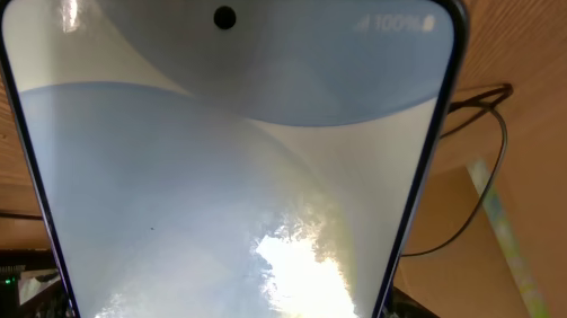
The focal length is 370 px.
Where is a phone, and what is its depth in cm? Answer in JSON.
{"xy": [229, 102], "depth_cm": 6.5}
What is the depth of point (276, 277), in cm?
8.4
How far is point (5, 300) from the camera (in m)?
0.424
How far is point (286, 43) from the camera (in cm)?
6.0
